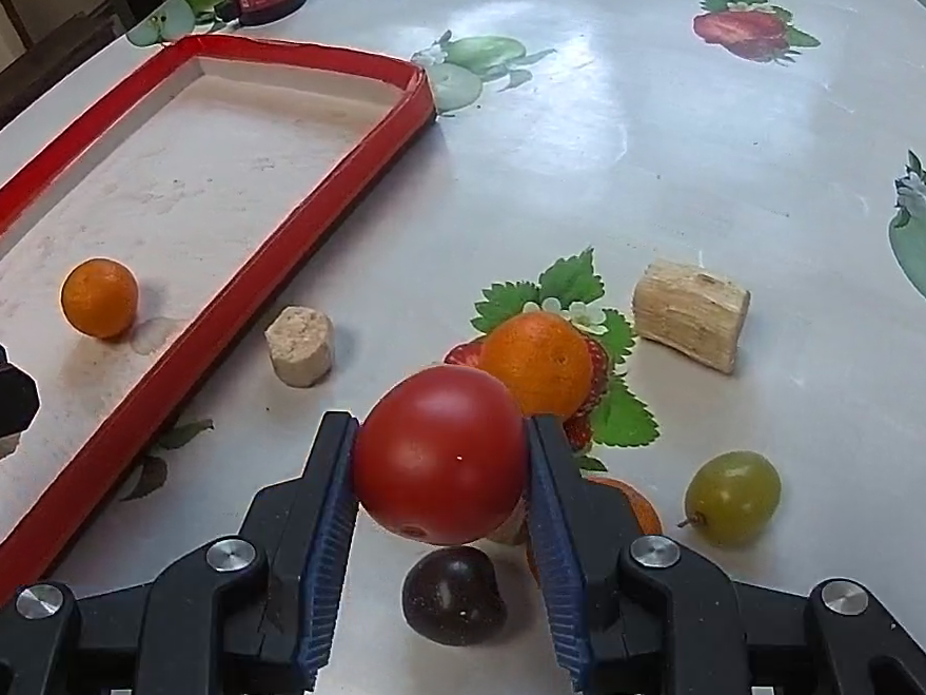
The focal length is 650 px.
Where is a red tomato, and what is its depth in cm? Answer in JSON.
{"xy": [438, 451], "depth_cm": 10.4}
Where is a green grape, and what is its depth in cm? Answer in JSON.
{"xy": [733, 496], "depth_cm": 15.1}
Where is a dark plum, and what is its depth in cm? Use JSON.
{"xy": [454, 596], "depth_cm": 14.9}
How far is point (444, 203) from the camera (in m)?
0.275
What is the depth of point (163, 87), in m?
0.386
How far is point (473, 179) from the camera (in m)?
0.281
